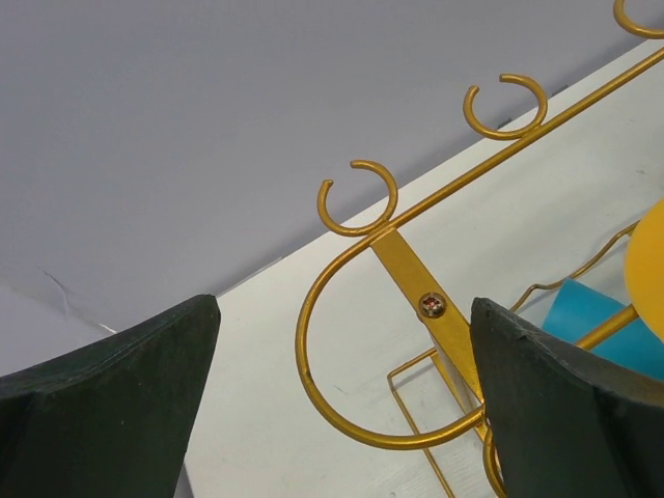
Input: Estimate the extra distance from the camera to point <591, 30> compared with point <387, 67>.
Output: Approximately 88mm
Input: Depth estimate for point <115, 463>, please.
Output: Approximately 90mm
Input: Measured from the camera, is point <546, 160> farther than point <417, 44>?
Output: Yes
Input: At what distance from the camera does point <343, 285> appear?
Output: Approximately 548mm
